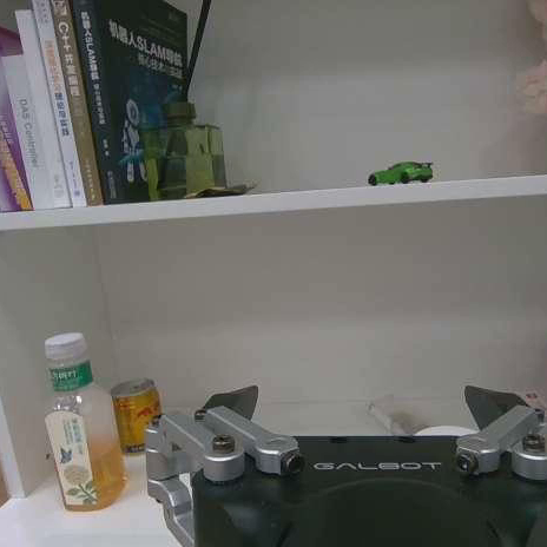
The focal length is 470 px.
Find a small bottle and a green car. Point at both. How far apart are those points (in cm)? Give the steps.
Small bottle: at (81, 427), depth ≈ 51.6 cm
Green car: at (406, 171), depth ≈ 52.1 cm
Offset in the image plane ≈ 46.3 cm
Depth offset = 52.1 − 51.6 = 0.5 cm
Total distance = √(offset in the image plane² + depth offset²) = √(46.3² + 0.5²) = 46.3 cm
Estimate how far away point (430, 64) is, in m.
0.650
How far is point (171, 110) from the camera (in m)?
0.568
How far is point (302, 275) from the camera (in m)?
0.730
